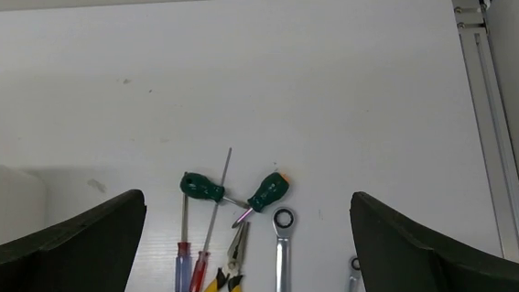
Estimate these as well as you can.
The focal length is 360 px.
Would a rightward sideways sweep of the gripper, in the camera's view, be the direction that could clip the red-handled screwdriver at 200,272? -> no
Which way should the gripper move sideways to back away from the red-handled screwdriver at 200,272, left or right, from the camera's view? -> right
